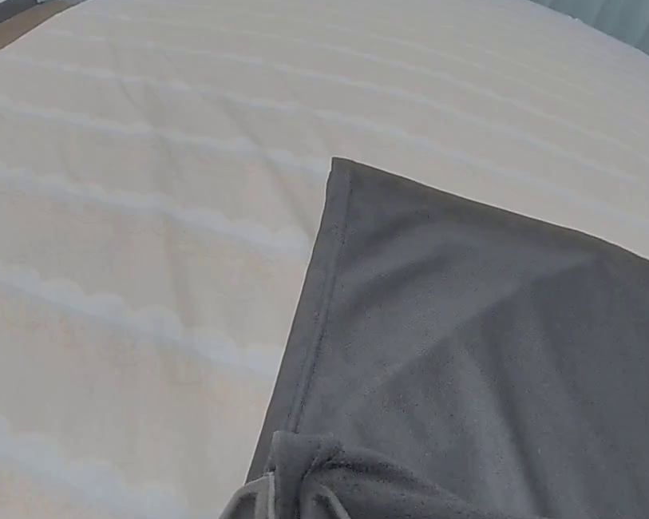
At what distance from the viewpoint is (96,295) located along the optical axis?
19.5cm

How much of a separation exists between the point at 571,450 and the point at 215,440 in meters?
0.168

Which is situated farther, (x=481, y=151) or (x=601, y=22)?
(x=601, y=22)

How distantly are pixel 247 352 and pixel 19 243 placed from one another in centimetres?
15.2

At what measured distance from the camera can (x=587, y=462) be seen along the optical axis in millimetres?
169

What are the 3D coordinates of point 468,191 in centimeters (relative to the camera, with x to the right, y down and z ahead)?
(11.0, -5.3, 31.1)

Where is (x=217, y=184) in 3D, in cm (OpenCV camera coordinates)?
(-7.0, -4.9, 26.4)

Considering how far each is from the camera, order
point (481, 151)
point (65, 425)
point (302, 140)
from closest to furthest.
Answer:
point (65, 425) → point (302, 140) → point (481, 151)

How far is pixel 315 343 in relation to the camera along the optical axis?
0.200 m

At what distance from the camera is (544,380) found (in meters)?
0.199

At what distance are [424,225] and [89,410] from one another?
0.218 m

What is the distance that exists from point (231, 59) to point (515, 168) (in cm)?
29.1

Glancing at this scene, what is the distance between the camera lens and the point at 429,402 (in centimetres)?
18.8

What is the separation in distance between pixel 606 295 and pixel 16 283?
37.3 centimetres

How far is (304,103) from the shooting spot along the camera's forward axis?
1.155 ft

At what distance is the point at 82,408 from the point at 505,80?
0.562m

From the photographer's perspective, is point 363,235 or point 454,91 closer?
point 363,235

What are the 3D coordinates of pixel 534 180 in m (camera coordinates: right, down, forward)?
(0.185, -0.070, 0.345)

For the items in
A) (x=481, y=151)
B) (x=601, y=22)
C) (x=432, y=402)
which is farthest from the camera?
(x=601, y=22)

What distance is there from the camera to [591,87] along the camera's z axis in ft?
1.909

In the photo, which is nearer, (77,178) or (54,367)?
(54,367)

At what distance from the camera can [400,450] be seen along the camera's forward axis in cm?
16.3

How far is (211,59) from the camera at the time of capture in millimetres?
385
